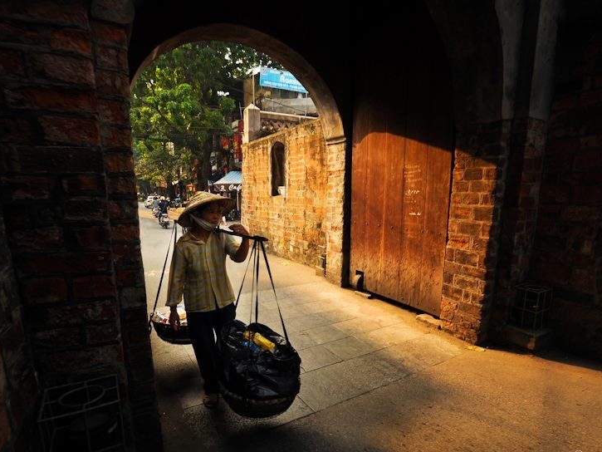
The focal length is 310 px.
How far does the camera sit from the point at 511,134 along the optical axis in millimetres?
3344

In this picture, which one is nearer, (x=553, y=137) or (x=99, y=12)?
(x=99, y=12)

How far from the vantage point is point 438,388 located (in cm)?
284

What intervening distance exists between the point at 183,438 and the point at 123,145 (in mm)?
2052

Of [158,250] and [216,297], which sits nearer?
[216,297]

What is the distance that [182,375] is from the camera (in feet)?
9.98

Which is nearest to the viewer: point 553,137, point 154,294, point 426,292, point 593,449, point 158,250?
point 593,449

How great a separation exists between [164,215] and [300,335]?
1375 cm

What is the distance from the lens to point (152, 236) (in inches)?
486

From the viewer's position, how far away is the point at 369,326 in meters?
4.08

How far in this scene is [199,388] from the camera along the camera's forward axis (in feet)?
9.31

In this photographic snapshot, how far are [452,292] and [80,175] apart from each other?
380cm

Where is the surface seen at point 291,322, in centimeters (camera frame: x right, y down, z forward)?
(-13, 129, 418)

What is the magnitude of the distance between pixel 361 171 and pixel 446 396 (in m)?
3.38

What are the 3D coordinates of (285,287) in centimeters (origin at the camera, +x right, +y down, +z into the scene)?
(-29, 112, 566)

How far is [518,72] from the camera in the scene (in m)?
3.21

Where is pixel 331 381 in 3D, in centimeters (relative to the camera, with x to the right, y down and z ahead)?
(29, 145, 292)

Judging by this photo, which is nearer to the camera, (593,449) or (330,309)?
(593,449)

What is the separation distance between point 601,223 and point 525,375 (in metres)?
1.70

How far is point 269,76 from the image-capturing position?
23.1 meters

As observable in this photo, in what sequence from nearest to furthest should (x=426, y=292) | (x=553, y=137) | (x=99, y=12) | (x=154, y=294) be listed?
(x=99, y=12)
(x=553, y=137)
(x=426, y=292)
(x=154, y=294)

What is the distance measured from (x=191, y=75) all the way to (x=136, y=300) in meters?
17.9

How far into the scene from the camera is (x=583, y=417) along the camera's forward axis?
2467 millimetres
